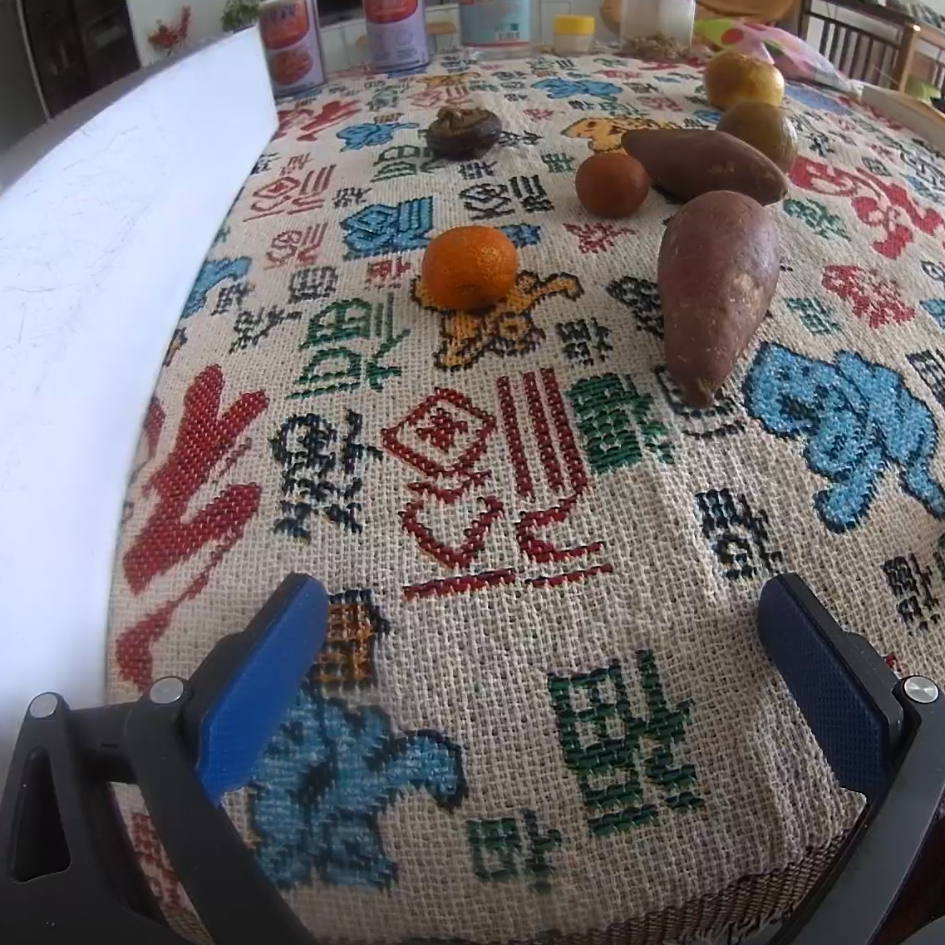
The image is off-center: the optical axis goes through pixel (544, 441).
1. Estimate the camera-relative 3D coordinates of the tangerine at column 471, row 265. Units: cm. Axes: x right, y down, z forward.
[-2.2, -5.5, 15.8]
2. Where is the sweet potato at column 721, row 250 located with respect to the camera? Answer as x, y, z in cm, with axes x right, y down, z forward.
[5.2, -5.4, 13.6]
